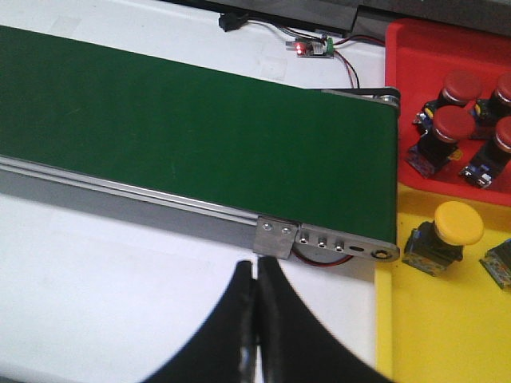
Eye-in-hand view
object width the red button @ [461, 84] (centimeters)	3.6
